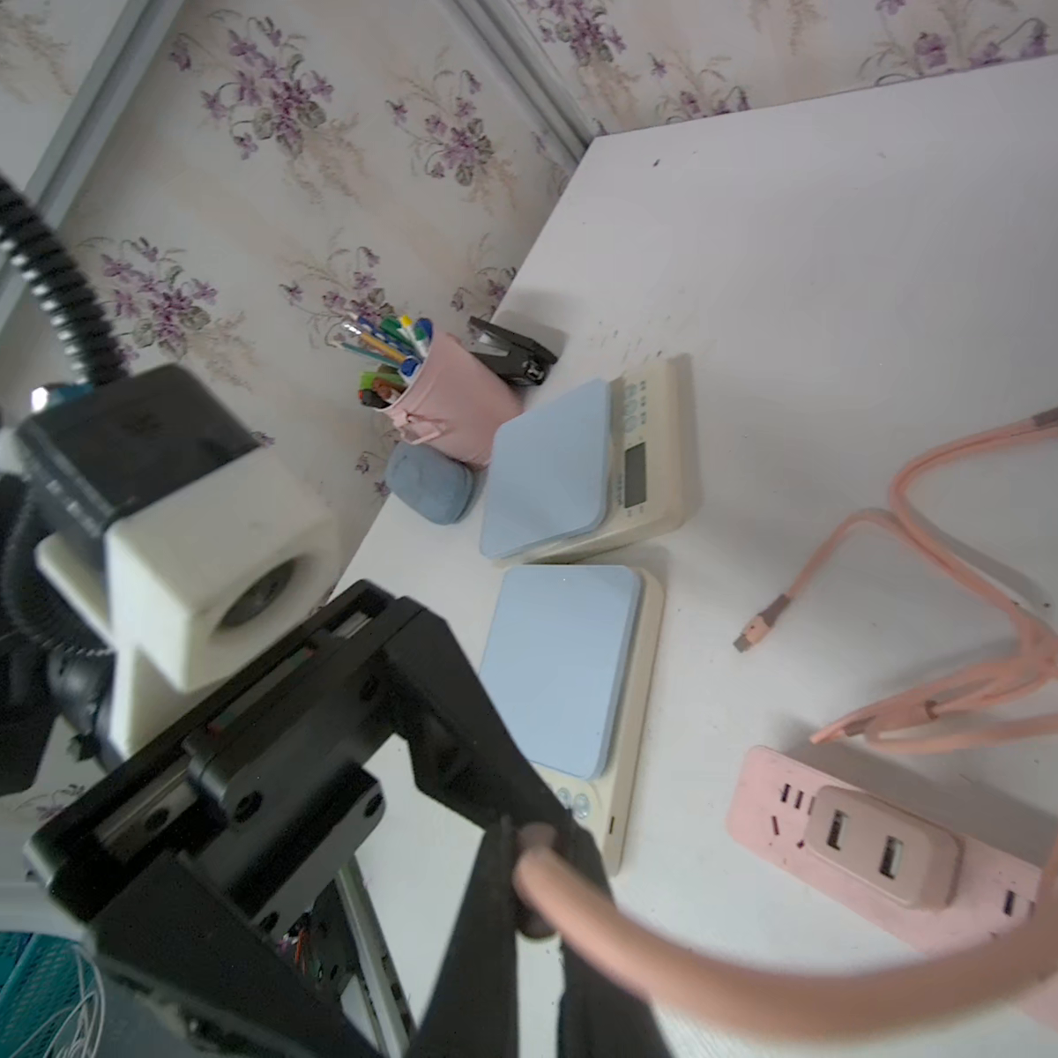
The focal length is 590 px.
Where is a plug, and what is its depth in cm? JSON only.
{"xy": [874, 839], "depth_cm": 23.4}
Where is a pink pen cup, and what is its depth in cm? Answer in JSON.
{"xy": [456, 402], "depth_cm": 53.8}
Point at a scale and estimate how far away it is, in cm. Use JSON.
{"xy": [585, 472], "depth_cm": 44.2}
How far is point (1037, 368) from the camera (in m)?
0.298
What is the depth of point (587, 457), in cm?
44.7
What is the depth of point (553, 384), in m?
0.571
